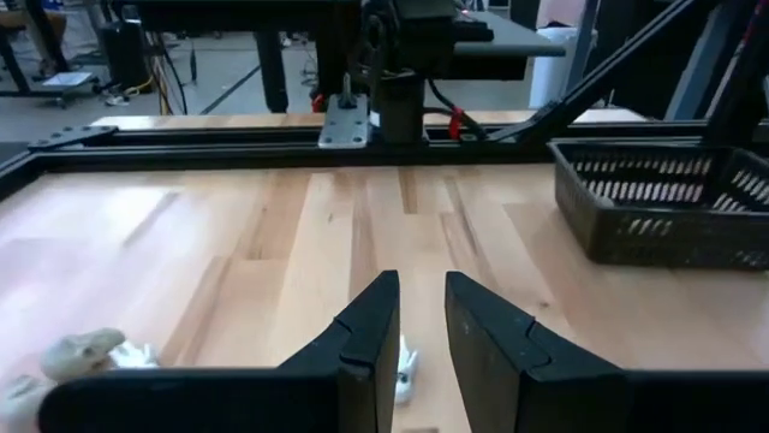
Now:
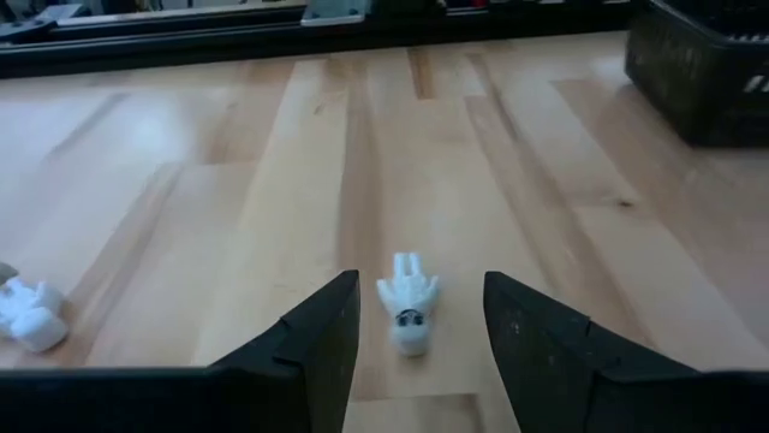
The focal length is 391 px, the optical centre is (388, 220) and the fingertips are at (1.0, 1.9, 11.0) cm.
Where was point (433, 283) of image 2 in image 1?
[413, 356]
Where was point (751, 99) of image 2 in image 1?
[622, 237]
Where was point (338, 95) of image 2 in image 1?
[345, 206]
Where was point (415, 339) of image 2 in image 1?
[402, 392]
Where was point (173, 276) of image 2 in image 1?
[233, 346]
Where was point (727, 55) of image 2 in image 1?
[602, 214]
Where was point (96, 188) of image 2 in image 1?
[165, 273]
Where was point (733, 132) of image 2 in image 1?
[617, 256]
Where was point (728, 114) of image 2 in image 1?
[611, 245]
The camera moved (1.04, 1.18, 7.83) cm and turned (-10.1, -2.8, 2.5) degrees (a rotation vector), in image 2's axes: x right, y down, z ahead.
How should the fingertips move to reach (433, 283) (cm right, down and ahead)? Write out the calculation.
Match in image 1: (413, 356)
Lens distortion: small
Corrected for the turn = (413, 356) rotated by (10.1, 2.8, -2.5) degrees = (435, 281)
Disparity in x = 435 - 433 = 2 px, too small to triangulate
Depth: about 13.0 cm
Right of the camera = (x - centre x) * depth / focal length = (433 - 388) * 13.0 / 391 = 1.5 cm
Down from the camera = (y - centre y) * depth / focal length = (283 - 220) * 13.0 / 391 = 2.1 cm
From the fingertips = (right, down, depth) - fingertips = (1.5, 2.1, 13.0) - (1.0, 1.9, 11.0) = (0.5, 0.2, 2.0) cm
Between the fingers? no
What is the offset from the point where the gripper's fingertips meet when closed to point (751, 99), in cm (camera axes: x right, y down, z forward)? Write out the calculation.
Match in image 1: (622, 237)
Lens distortion: small
Corrected for the turn = (622, 237) rotated by (10.1, 2.8, -2.5) degrees = (650, 156)
Disparity in x = 650 - 751 = -101 px
Pixels from centre = 650 - 388 = 262 px
Depth = (focal length * move right - pixels from centre * move ahead) / disparity = (391 * 1.04 - 262 * 7.83) / (-101) = (406.64 - 2051.46) / (-101) = -1644.82 / (-101) = 16.3 cm
Right of the camera: about 15.4 cm
Down from the camera: about -5.1 cm
From the fingertips = (right, down, depth) - fingertips = (15.4, -5.1, 16.3) - (1.0, 1.9, 11.0) = (14.4, -7.0, 5.3) cm
Between the fingers? no
